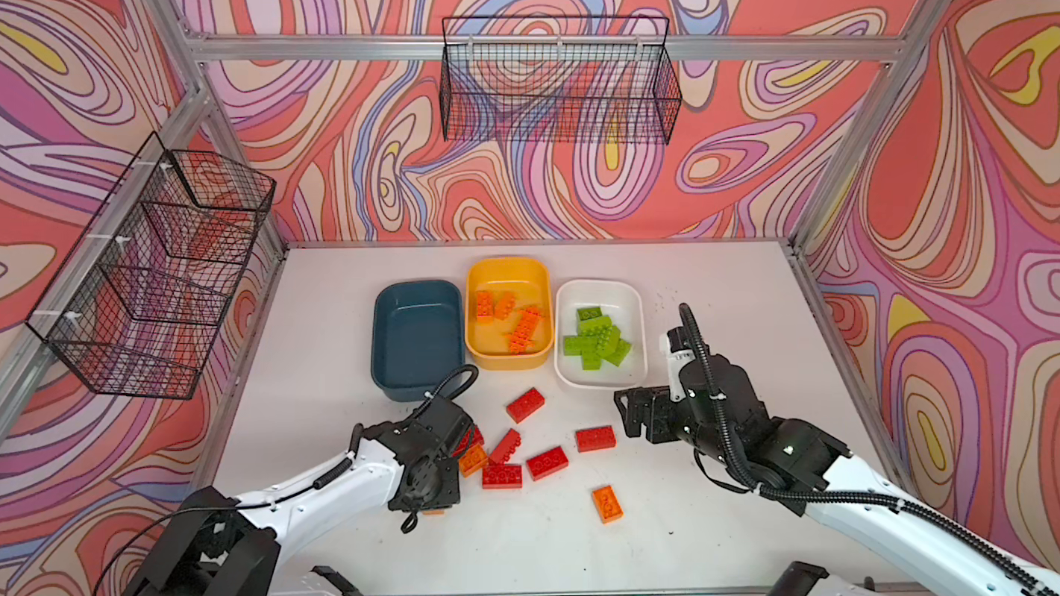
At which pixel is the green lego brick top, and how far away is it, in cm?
(596, 330), 105.8 cm
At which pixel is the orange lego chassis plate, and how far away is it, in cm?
(524, 330), 106.1 cm
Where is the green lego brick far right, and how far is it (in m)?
(617, 356), 1.024 m
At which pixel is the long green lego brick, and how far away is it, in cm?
(574, 346), 104.3 cm
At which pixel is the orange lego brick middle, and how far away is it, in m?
(608, 506), 0.858 m
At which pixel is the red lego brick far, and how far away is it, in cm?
(521, 406), 95.8 cm
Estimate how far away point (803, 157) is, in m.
1.132
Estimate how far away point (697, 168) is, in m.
1.158
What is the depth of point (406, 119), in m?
1.061
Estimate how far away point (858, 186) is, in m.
1.089
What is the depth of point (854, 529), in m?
0.503
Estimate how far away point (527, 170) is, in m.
1.158
